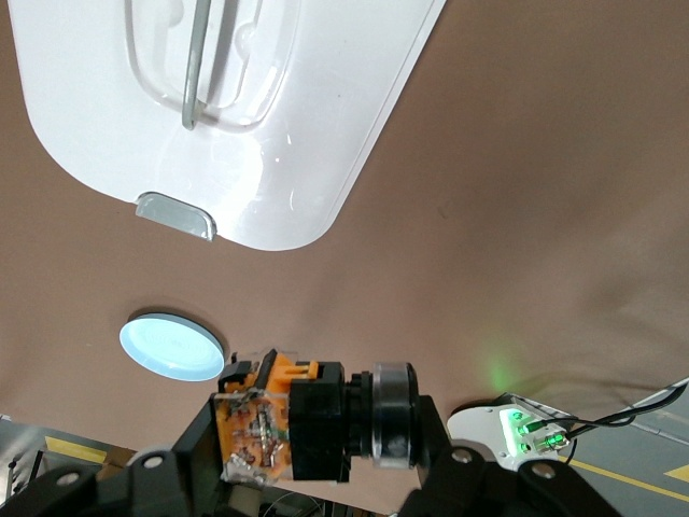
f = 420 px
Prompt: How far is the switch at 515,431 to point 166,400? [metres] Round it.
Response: Just about 0.72 metres.

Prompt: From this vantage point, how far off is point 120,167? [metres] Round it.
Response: Depth: 0.32 metres.

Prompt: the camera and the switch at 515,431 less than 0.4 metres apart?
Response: nope

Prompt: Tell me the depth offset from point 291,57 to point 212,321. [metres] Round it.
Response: by 0.44 metres

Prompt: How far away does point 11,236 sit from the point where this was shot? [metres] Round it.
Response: Its depth is about 0.61 metres.

